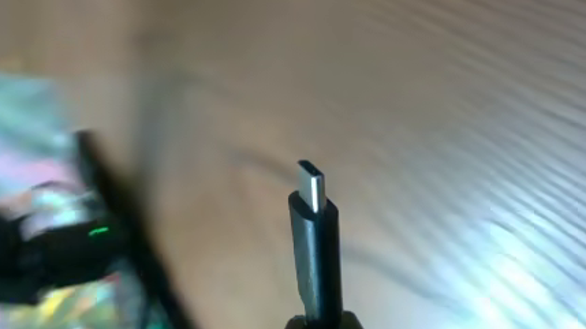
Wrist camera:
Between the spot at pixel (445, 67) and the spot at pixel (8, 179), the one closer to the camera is the spot at pixel (445, 67).
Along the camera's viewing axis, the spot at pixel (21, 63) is 33.9 inches out.
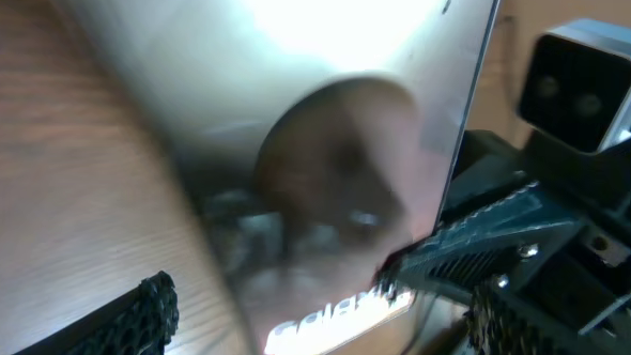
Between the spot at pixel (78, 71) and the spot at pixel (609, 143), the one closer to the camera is the spot at pixel (609, 143).
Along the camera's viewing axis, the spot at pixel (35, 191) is 9.3 inches out.
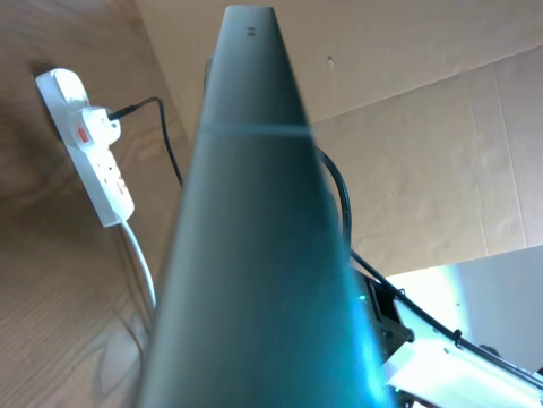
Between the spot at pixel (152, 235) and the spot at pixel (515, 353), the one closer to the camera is the spot at pixel (152, 235).
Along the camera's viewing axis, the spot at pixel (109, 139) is 17.6 inches out.
